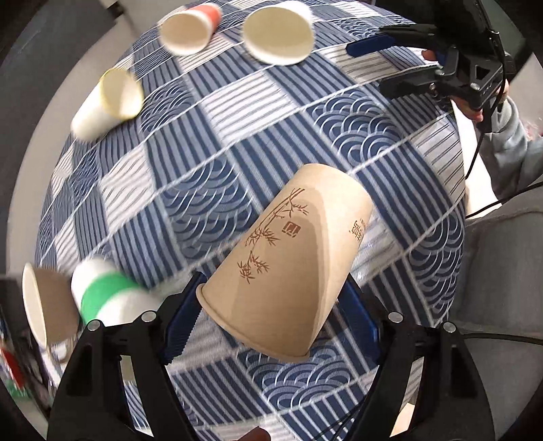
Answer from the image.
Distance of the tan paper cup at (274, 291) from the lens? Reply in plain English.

Approximately 3.0 inches.

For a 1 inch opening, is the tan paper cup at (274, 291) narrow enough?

no

